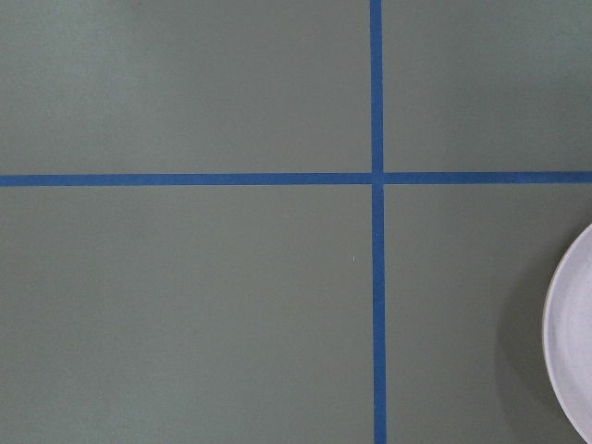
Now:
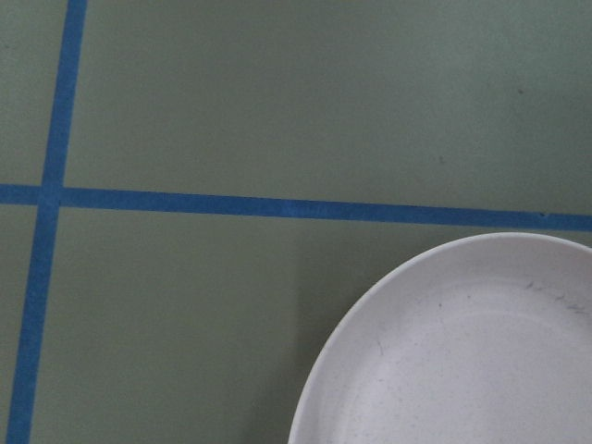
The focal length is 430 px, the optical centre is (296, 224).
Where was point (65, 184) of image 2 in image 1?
[384, 170]
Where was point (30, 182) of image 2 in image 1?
[363, 171]
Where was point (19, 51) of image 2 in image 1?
[346, 90]
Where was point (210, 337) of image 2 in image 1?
[476, 258]
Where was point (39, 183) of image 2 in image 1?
[370, 171]
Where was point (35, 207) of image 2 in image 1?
[368, 185]
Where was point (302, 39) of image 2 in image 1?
[522, 62]
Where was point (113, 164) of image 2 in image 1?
[409, 157]
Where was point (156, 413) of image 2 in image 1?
[449, 301]
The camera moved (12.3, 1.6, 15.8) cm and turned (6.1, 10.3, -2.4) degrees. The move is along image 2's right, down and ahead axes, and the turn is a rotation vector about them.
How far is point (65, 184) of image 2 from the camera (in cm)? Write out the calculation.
Match in image 1: (384, 170)
Lens distortion: small
Corrected for the turn = (384, 170) rotated by (-6.1, -10.3, 2.4) degrees = (306, 219)
Shift in x = 306 − 65 = 241 px
Pixels from centre = 306 − 296 = 10 px
Depth = (focal length × move right − pixels from centre × move ahead) ÷ shift = (430 × 12.3 − 10 × 15.8) ÷ 241 = (5289 − 158) ÷ 241 = 5131 ÷ 241 = 21.3 cm
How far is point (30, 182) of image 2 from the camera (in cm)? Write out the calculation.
Match in image 1: (363, 171)
Lens distortion: small
Corrected for the turn = (363, 171) rotated by (-6.1, -10.3, 2.4) degrees = (286, 219)
Shift in x = 286 − 30 = 256 px
Pixels from centre = 286 − 296 = -10 px
Depth = (focal length × move right − pixels from centre × move ahead) ÷ shift = (430 × 12.3 − (-10) × 15.8) ÷ 256 = (5289 − (-158)) ÷ 256 = 5447 ÷ 256 = 21.3 cm
